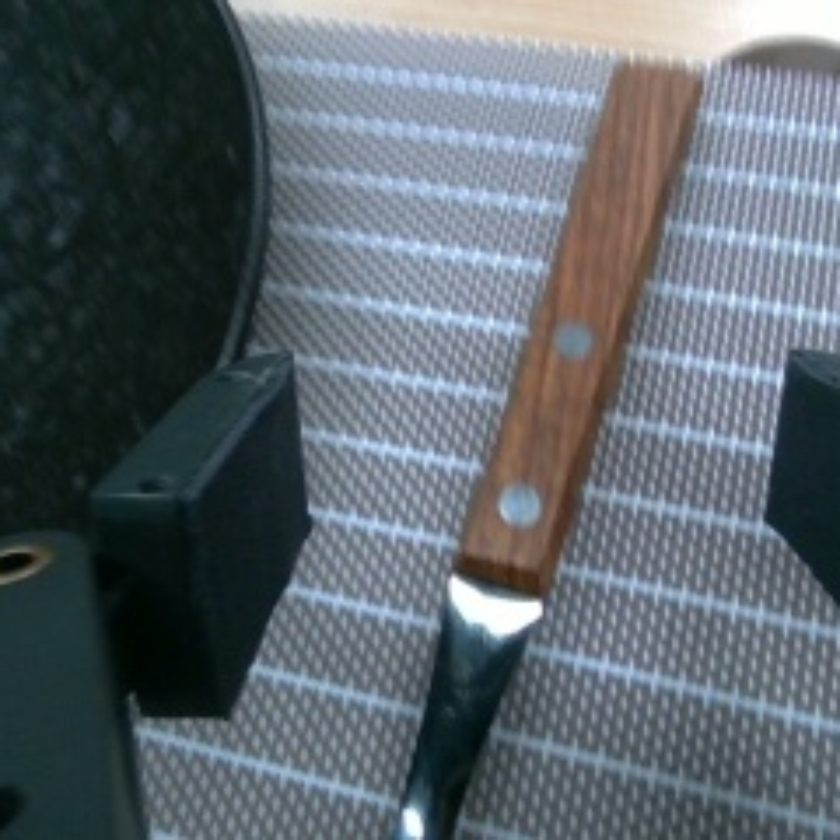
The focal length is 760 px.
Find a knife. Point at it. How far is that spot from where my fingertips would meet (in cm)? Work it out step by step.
Where the fingertips would meet: at (545, 464), depth ≈ 11.2 cm
Knife: at (526, 502), depth ≈ 10.3 cm
Ahead = object depth - fingertip depth = 10.3 - 11.2 = -0.9 cm
Right of the fingertips ≈ -0.3 cm
Down from the fingertips ≈ 0.5 cm
Total distance = sqrt(ahead^2 + right^2 + down^2) = sqrt((-0.9)^2 + (-0.3)^2 + 0.5^2) = 1.1 cm
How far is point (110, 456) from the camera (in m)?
0.109
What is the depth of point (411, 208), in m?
0.143
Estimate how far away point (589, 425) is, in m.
0.111
